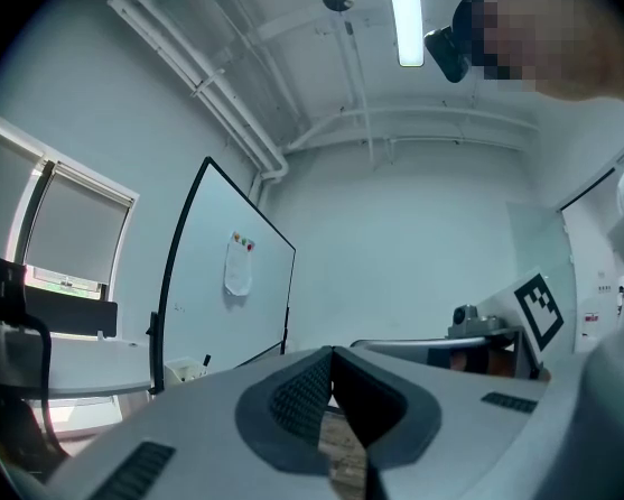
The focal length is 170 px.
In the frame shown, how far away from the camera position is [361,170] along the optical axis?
209.6 cm

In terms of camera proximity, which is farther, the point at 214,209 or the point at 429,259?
the point at 429,259

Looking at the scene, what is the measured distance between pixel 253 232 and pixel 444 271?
66.21 inches

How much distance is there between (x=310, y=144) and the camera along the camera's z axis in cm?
232.3

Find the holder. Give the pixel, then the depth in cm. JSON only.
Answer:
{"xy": [185, 369], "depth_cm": 42.8}

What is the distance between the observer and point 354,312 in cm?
156.6

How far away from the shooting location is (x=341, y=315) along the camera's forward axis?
1604 mm

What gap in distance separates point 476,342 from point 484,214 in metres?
2.21

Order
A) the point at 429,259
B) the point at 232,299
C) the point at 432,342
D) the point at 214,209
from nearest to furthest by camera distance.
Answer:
the point at 432,342, the point at 214,209, the point at 232,299, the point at 429,259

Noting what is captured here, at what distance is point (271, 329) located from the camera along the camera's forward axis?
120.5cm

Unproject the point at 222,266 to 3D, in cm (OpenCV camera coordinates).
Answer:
(-39.3, 6.6, 70.2)

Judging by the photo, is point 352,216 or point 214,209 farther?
point 352,216

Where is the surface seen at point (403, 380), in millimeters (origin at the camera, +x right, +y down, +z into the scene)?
(38, 55, 53)

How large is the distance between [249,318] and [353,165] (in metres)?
2.22

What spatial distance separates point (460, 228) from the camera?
4.575 ft

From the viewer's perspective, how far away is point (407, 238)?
1595 millimetres

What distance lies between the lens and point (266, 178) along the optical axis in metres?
2.22

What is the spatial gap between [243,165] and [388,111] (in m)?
1.87
